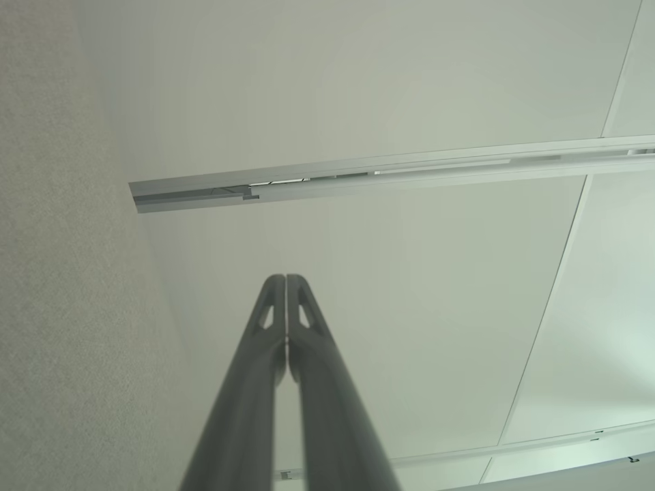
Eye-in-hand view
Q: Could you figure out which of pixel x=112, y=453 and pixel x=606, y=36 is farther away?
A: pixel x=606, y=36
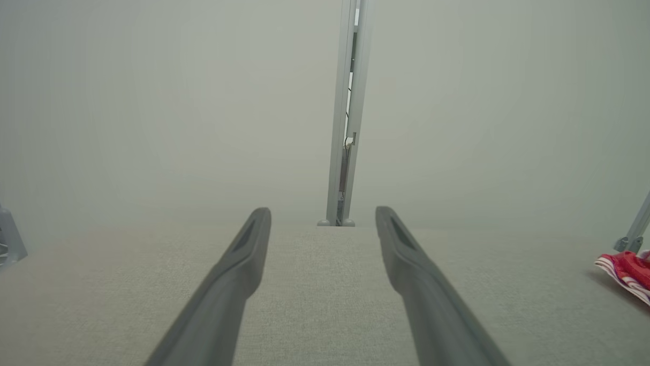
Q: Could you figure out which of pixel x=461, y=120 and pixel x=280, y=252 is farther away?
A: pixel x=461, y=120
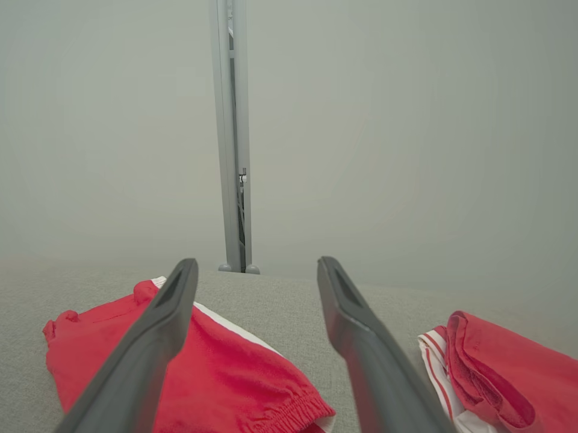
Q: Could you figure out which of pixel x=364, y=319 and pixel x=481, y=323 is farther away?
A: pixel x=481, y=323
